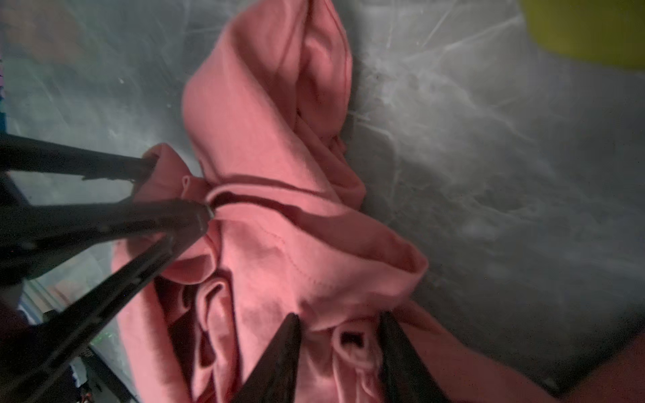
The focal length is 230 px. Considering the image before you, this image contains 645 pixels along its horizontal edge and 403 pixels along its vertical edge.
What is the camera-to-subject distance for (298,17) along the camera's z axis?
0.311 ft

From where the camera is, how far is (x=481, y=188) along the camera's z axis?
0.106m

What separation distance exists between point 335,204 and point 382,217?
0.149 ft

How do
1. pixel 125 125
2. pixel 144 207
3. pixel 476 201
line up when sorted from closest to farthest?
pixel 144 207, pixel 476 201, pixel 125 125

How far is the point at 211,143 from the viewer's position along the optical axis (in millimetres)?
103

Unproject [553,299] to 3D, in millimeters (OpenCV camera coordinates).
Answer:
(96, 43, 99)

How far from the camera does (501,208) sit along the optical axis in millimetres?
103

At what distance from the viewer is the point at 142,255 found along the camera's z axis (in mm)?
91

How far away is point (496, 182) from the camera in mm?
103

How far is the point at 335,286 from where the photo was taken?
8.6cm

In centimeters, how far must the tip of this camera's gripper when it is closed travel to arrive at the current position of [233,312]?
6.4

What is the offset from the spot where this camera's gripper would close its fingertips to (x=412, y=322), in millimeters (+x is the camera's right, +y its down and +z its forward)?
(36, 4, 10)

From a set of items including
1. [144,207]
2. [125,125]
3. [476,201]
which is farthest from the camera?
[125,125]

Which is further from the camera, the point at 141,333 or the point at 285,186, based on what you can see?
the point at 141,333

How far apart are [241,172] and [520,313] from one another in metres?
0.141

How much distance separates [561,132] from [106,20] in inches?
13.62

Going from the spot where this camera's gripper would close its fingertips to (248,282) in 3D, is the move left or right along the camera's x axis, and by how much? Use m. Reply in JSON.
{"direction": "left", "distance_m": 0.044}

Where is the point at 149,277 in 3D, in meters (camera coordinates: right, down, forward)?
(-0.077, 0.032, 0.093)

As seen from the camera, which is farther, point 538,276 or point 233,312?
point 233,312

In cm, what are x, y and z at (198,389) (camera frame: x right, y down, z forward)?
(-7.6, 10.0, 12.4)

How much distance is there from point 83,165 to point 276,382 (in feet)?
0.382

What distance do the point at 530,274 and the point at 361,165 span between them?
92mm

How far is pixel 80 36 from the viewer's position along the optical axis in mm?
225

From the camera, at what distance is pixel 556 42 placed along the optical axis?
9.0 centimetres

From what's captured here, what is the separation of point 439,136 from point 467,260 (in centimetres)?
5.8

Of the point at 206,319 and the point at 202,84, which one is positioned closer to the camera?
the point at 202,84

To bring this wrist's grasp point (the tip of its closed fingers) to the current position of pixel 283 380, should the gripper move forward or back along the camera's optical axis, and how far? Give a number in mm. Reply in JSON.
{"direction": "back", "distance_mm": 27}
